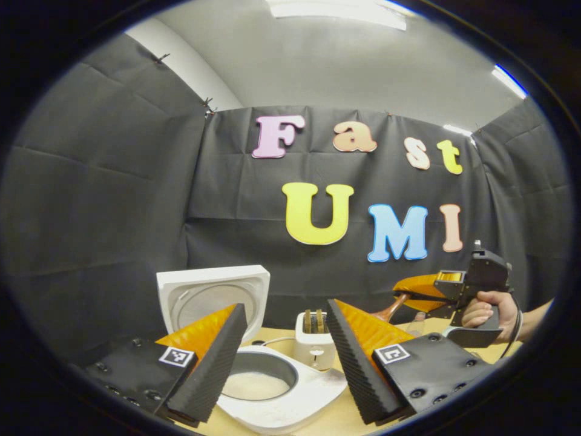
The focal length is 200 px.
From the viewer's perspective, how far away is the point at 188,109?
34.48 inches

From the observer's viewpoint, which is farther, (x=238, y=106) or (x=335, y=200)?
(x=238, y=106)

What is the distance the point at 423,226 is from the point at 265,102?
2.57m

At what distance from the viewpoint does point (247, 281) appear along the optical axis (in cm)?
39.0

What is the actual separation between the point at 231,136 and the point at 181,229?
26.44 inches

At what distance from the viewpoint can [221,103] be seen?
1.77 meters

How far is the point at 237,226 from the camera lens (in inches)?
36.67

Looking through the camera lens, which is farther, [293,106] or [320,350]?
[293,106]

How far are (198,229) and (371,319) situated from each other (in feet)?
3.20

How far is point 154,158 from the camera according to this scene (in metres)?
0.70

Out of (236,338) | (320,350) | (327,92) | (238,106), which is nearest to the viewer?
(236,338)

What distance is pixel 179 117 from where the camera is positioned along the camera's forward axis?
81.6 cm

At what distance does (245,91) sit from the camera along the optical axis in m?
2.00

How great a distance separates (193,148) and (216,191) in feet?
1.18

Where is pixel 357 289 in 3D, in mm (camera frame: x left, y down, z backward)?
(-340, 400, -862)

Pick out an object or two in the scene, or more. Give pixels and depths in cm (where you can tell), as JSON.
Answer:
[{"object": "wooden spoon", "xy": [390, 309]}, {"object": "toaster", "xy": [315, 345], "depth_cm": 45.6}, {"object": "white rice cooker", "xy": [281, 399]}]

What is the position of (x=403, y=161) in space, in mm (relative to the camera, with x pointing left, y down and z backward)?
(-668, -378, -947)

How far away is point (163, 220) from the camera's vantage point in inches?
30.20
